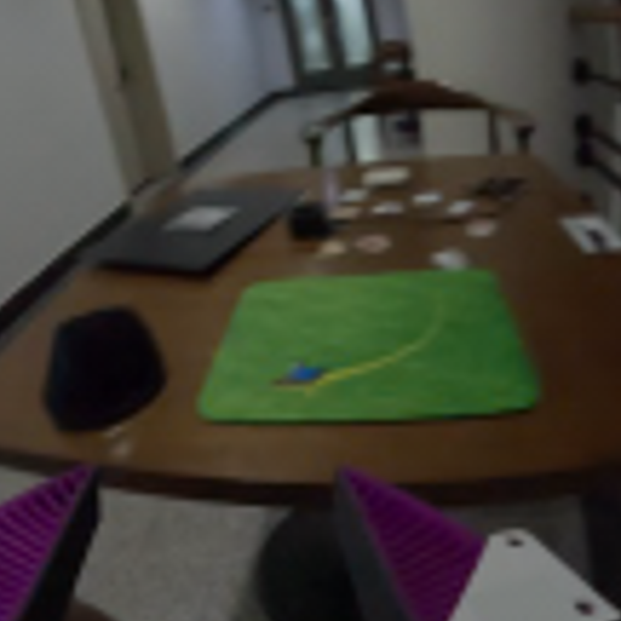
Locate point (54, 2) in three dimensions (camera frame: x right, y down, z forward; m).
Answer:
(-1.522, -1.961, 2.433)

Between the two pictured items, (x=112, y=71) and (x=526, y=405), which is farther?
(x=112, y=71)

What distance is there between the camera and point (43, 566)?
0.086 meters

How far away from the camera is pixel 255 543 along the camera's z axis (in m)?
1.078

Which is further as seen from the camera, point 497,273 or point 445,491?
point 497,273

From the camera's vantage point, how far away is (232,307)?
1.711 feet

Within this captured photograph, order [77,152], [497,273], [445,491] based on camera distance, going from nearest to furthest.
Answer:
[445,491]
[497,273]
[77,152]

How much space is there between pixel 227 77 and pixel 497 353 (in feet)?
17.819

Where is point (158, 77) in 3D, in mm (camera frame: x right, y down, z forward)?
(-1190, -1926, 3694)

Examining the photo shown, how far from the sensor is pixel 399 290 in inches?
19.84

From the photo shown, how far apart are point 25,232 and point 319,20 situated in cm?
537.1

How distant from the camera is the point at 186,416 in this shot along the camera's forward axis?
0.381 meters

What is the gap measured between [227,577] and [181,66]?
14.017 ft

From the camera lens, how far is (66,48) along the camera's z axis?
2605 mm

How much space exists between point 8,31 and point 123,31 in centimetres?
154.4

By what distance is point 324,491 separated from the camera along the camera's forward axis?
316 millimetres

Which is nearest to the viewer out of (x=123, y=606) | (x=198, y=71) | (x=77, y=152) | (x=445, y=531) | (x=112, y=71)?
(x=445, y=531)

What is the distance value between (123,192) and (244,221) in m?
2.987

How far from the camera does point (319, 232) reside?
0.655m

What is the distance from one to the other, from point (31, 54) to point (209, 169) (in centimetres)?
196.4

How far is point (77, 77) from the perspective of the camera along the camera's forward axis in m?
2.754

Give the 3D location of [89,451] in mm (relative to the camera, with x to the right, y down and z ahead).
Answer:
(-167, 112, 353)
